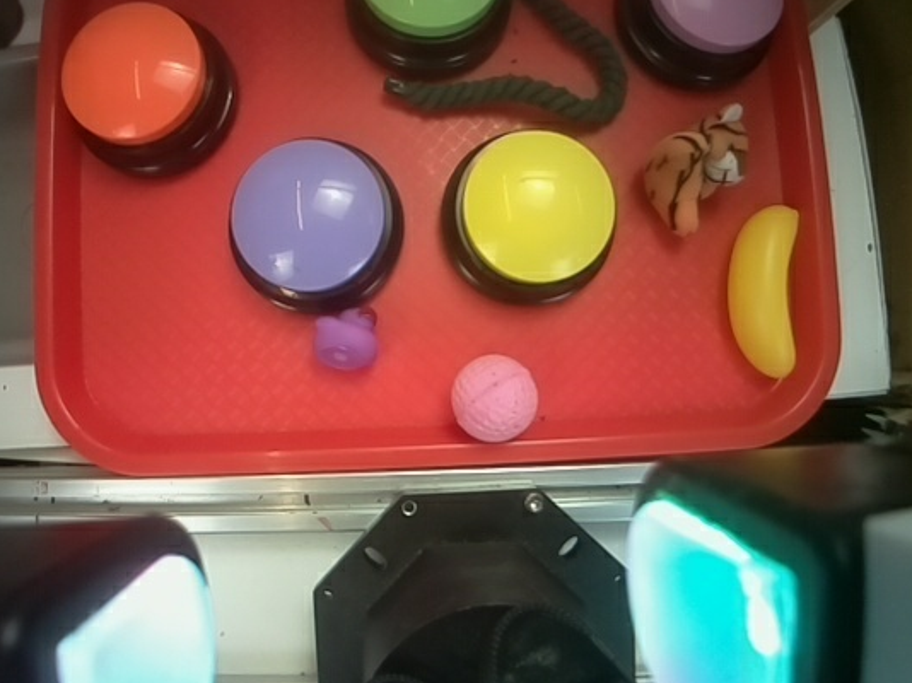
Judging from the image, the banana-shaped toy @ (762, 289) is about 86 millimetres long.
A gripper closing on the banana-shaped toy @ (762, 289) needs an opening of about 30 millimetres.
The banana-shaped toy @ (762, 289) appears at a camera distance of 280 millimetres.
